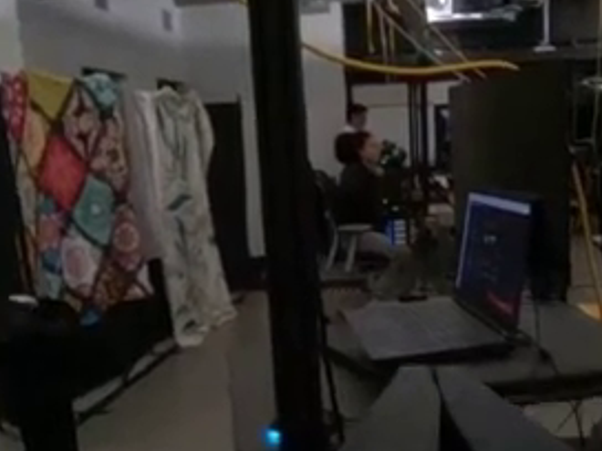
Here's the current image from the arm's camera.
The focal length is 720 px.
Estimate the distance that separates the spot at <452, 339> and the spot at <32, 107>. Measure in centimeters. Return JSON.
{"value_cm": 279.4}
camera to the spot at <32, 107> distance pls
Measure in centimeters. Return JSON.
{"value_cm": 352.9}
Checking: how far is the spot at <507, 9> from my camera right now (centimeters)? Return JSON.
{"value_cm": 572.6}
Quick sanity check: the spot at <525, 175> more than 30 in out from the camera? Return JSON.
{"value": true}
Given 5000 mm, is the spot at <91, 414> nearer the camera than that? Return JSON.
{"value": true}
